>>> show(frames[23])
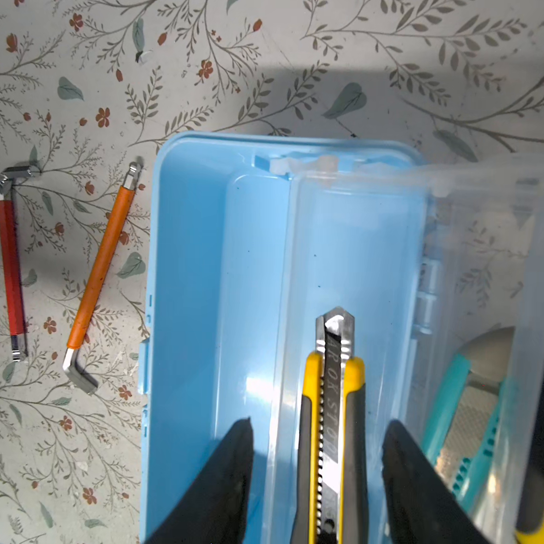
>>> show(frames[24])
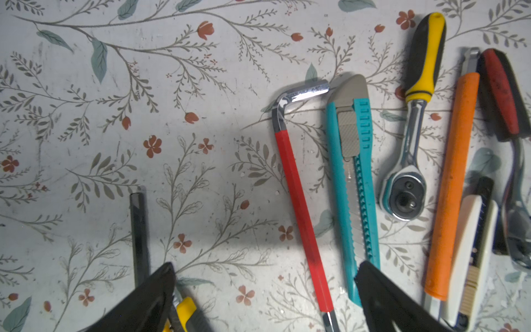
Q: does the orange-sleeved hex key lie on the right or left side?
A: Right.
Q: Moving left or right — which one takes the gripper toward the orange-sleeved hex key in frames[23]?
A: Left.
